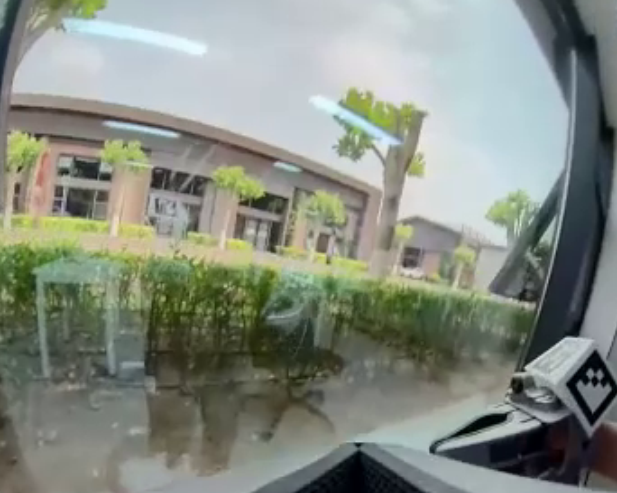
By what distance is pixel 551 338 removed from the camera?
0.78 metres

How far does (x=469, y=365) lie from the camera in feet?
2.31

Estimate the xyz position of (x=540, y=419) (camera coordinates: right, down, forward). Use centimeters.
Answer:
(19.5, 13.7, 14.7)

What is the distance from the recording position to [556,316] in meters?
0.78

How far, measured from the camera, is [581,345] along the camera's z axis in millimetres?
162

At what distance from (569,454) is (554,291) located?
99.1 centimetres

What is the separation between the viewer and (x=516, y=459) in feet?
0.48

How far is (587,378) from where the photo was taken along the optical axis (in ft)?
0.46

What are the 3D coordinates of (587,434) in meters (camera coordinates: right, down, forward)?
(0.233, 0.144, 0.119)

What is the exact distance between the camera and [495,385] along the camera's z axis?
30.78 inches

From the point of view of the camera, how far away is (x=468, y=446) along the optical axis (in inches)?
6.53

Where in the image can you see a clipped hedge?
(222, 309)

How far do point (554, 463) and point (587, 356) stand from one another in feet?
0.34
